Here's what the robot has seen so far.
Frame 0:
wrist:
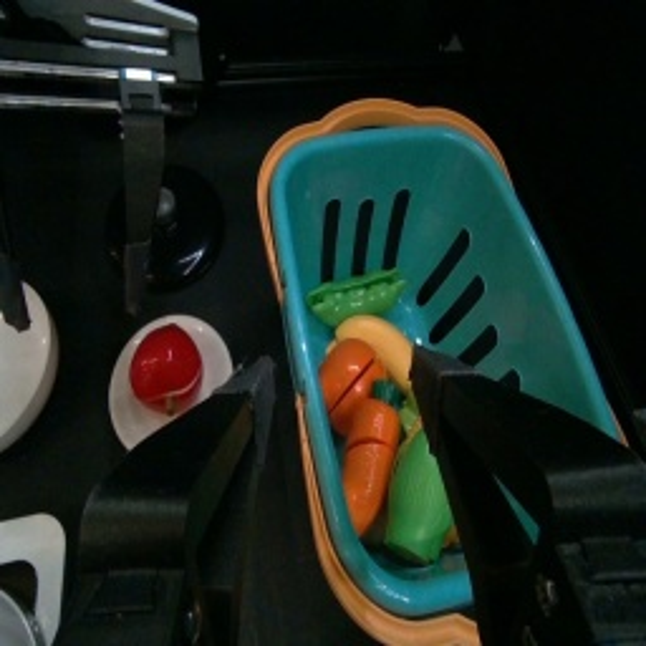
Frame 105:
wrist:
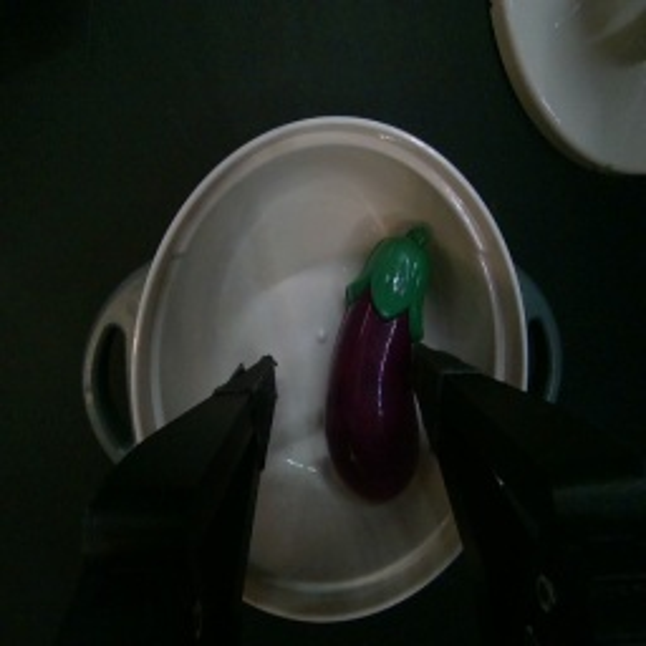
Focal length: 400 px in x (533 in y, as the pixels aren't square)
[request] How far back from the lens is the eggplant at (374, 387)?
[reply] about 5.3 inches
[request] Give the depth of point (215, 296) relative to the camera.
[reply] about 5.5 inches
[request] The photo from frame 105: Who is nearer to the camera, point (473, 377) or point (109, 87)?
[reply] point (473, 377)
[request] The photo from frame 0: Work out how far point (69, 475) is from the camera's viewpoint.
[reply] about 11.7 inches
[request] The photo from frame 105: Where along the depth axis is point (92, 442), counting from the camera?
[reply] about 6.1 inches
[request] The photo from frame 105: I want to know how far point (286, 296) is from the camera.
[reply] about 5.9 inches
